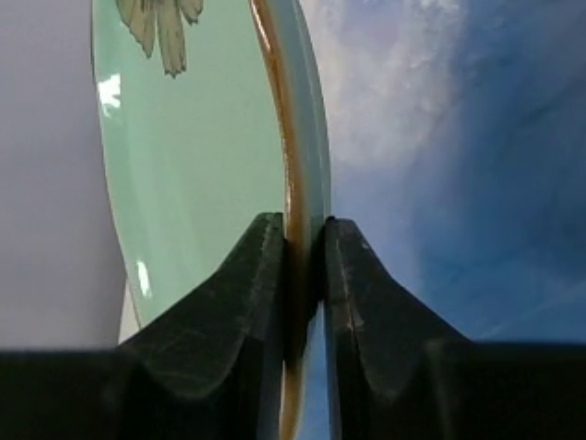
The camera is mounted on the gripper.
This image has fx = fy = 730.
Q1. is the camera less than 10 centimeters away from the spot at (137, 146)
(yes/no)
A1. no

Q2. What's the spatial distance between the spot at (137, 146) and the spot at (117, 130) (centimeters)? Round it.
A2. 2

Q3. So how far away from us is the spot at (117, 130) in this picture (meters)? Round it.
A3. 0.28

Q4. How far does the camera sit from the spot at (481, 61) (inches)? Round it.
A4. 14

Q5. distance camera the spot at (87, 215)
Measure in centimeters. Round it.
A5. 77

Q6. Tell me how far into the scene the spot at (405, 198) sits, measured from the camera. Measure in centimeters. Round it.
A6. 39

